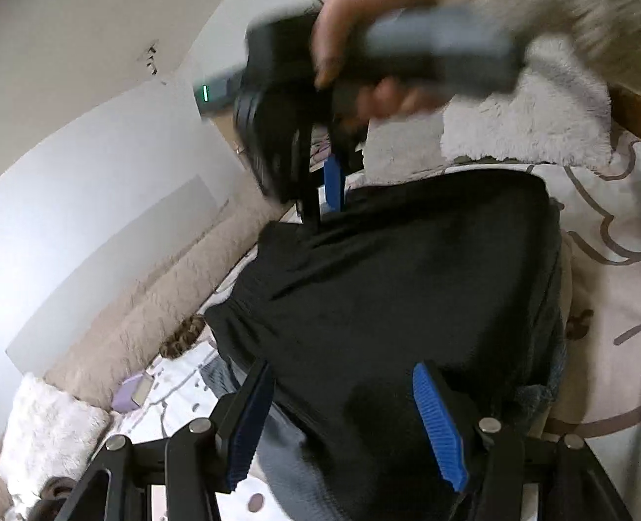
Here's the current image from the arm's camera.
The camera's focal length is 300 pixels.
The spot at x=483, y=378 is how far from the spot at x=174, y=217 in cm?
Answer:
130.5 cm
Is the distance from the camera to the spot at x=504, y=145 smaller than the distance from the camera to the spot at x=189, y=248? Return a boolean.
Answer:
true
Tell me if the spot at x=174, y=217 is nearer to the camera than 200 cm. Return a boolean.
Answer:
true
